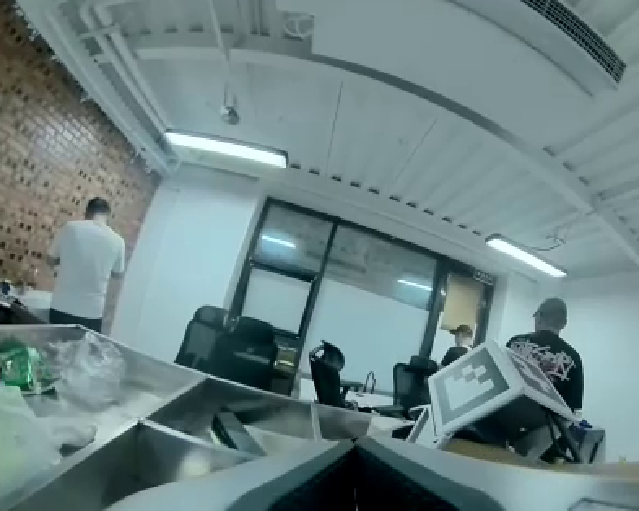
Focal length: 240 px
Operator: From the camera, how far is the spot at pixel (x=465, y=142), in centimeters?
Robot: 173.7 centimeters
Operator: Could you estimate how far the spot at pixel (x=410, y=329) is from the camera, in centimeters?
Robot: 291.1 centimeters
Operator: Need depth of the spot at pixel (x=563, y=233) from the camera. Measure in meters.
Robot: 2.029 meters
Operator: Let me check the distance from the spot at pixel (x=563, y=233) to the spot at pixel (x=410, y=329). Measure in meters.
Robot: 2.188 meters
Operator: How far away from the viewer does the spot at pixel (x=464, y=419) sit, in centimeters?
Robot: 12.1 centimeters
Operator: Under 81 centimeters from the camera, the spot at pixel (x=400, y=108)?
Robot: No
